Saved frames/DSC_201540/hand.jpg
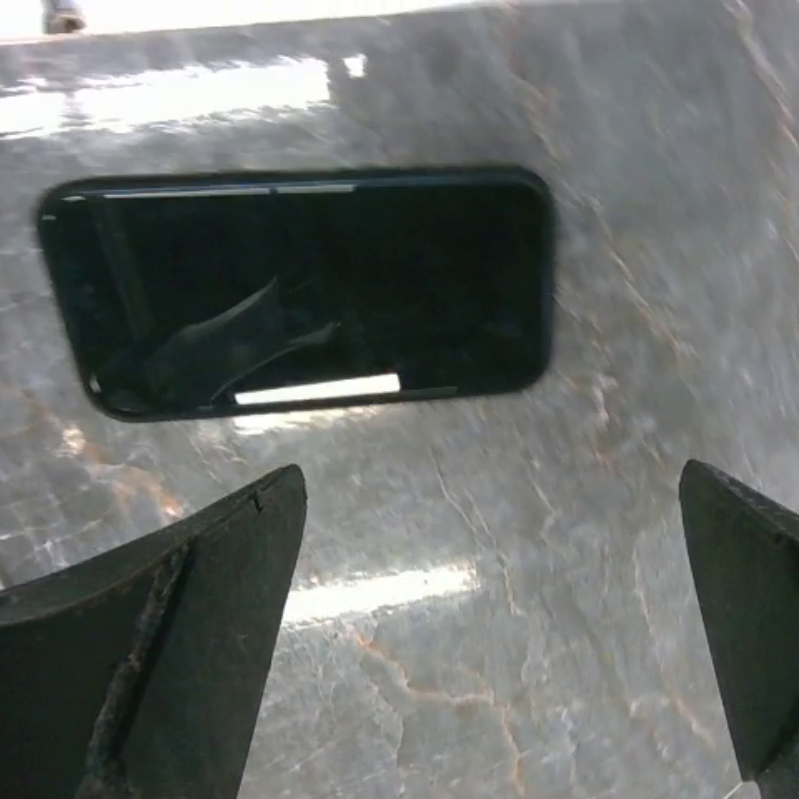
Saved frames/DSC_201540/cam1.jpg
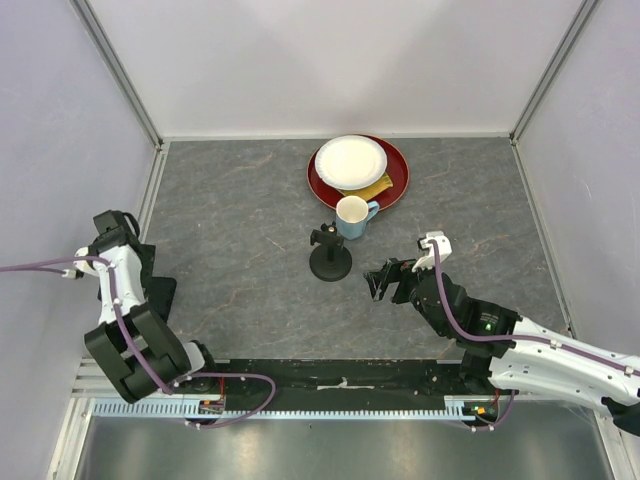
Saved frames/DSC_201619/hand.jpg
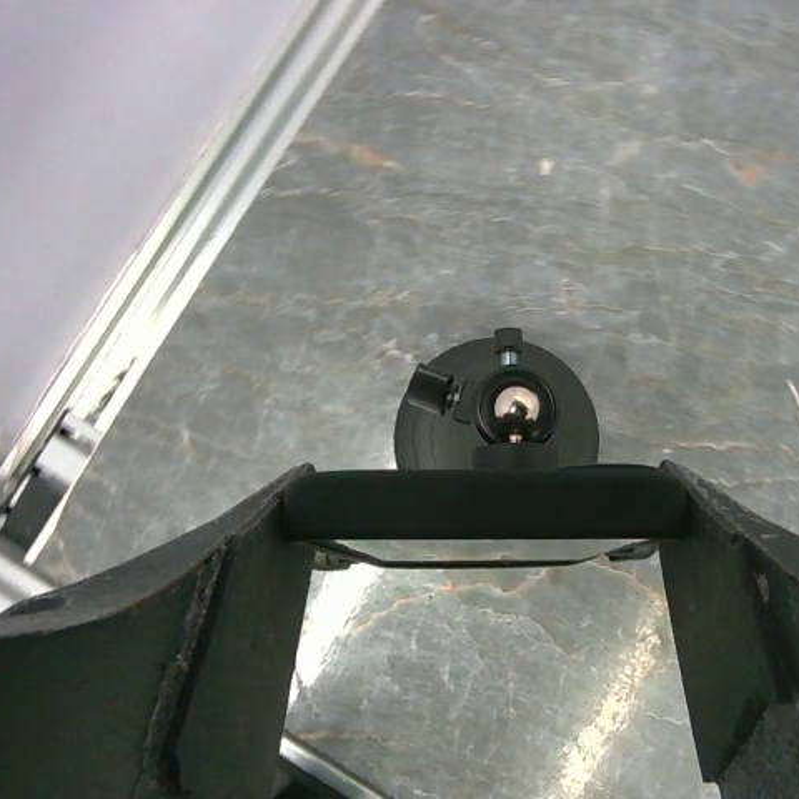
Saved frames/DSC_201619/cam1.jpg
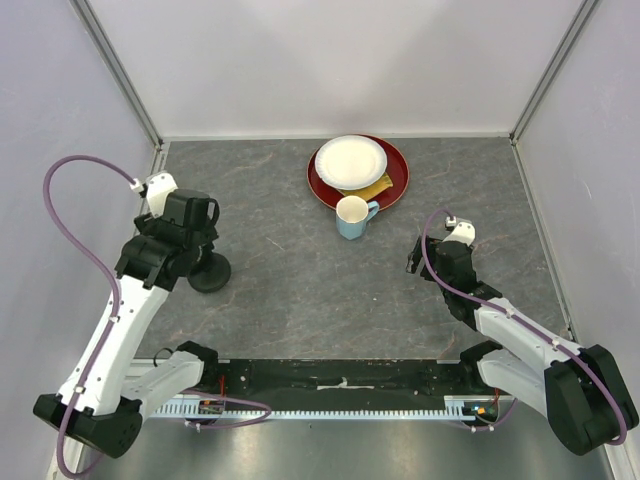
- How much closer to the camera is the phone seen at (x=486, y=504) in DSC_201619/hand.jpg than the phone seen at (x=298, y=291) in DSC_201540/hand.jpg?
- 3.6 in
